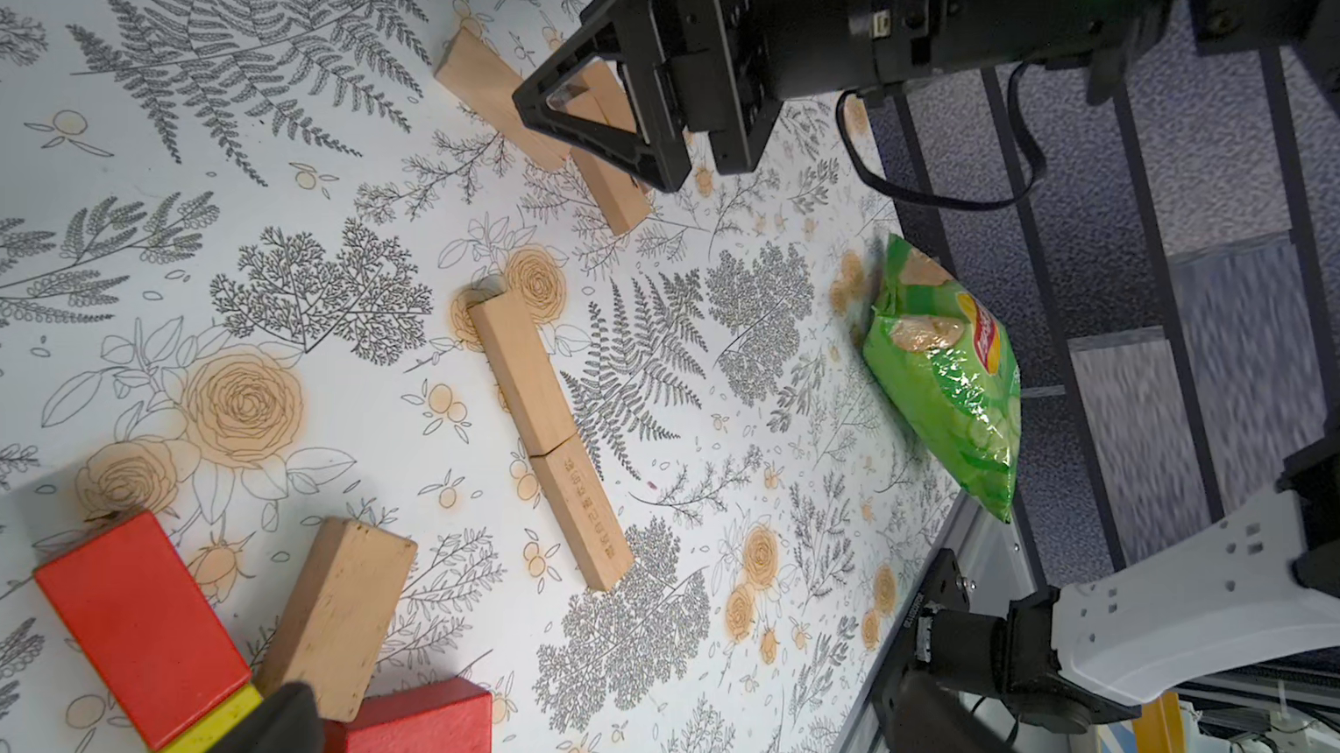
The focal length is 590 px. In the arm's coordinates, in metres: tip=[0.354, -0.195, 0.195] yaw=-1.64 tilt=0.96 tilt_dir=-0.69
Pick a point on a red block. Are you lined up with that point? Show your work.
Red block: at (124, 593)
Spot straight below the gripper: (326, 619)
Offset right in the image ≈ -0.057 m
Offset up in the image ≈ 0.010 m
Image right, in the arm's axes = (cos(yaw), sin(yaw)) = (cos(-1.64), sin(-1.64)) = (-0.069, -0.998)
Image up, in the arm's axes = (-sin(yaw), cos(yaw)) = (0.998, -0.069)
Move = offset right × image right + offset up × image up = -0.057 × (-0.069, -0.998) + 0.010 × (0.998, -0.069) = (0.014, 0.056) m
Goal = tip + move = (0.354, -0.195) + (0.014, 0.056) = (0.368, -0.139) m
Length of the move = √(0.014² + 0.056²) = 0.058 m
Lined up (within 0.02 m)? 0.058 ≥ 0.02, so no
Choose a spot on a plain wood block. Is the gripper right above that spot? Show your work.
Plain wood block: at (351, 579)
Spot straight below the gripper: (326, 619)
Offset right in the image ≈ 0.007 m
Offset up in the image ≈ 0.012 m
Image right, in the arm's axes = (cos(yaw), sin(yaw)) = (cos(-1.64), sin(-1.64)) = (-0.069, -0.998)
Image up, in the arm's axes = (-sin(yaw), cos(yaw)) = (0.998, -0.069)
Move = offset right × image right + offset up × image up = 0.007 × (-0.069, -0.998) + 0.012 × (0.998, -0.069) = (0.011, -0.008) m
Goal = tip + move = (0.354, -0.195) + (0.011, -0.008) = (0.365, -0.203) m
Length of the move = √(0.011² + (-0.008)²) = 0.014 m
Lined up (within 0.02 m)? 0.014 < 0.02, so yes
